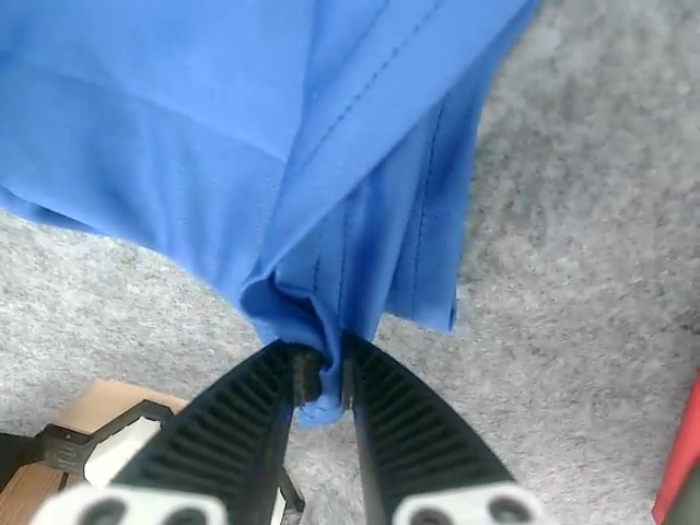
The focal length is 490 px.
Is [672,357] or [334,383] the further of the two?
[672,357]

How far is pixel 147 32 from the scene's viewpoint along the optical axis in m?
0.140

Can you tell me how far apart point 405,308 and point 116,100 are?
109mm

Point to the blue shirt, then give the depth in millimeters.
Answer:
[220, 131], 153 millimeters

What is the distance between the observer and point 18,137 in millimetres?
162

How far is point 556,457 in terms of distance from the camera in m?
0.216

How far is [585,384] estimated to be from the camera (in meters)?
0.186

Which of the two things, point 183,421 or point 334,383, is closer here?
point 183,421

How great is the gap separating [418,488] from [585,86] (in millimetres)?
103

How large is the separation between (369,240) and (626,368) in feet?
0.367

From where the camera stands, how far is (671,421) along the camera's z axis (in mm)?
196

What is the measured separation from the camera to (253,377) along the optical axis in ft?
0.357

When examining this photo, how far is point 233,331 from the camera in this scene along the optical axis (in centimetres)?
20.7

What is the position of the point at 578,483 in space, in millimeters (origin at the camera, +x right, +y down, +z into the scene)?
(99, 100, 225)

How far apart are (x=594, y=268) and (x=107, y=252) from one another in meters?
0.175

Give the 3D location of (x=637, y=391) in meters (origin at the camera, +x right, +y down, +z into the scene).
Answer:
(0.104, 0.048, 0.186)

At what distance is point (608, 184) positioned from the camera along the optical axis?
138mm

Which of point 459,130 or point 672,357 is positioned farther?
point 672,357
